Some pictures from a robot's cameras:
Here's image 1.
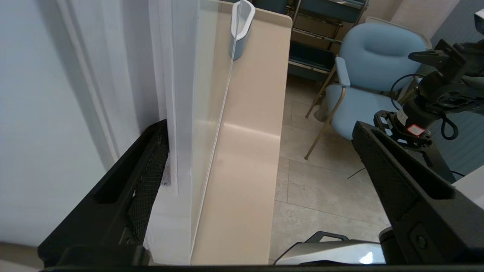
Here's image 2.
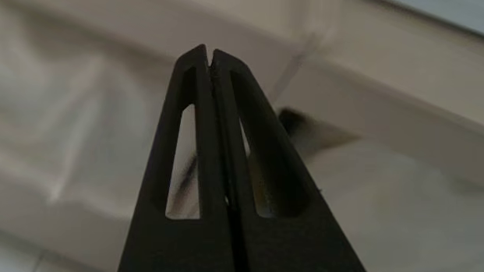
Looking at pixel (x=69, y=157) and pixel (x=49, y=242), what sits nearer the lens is pixel (x=69, y=157).
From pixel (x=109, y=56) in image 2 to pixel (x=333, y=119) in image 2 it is 38.2 cm.
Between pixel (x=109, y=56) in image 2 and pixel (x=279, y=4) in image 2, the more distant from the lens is pixel (x=109, y=56) in image 2.
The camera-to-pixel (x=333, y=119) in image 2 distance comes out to 66.3 cm.
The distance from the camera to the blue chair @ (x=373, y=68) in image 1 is 137.8 cm.
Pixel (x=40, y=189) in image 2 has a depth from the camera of 90.2 cm.
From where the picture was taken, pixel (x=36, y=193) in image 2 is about 97.3 cm away.
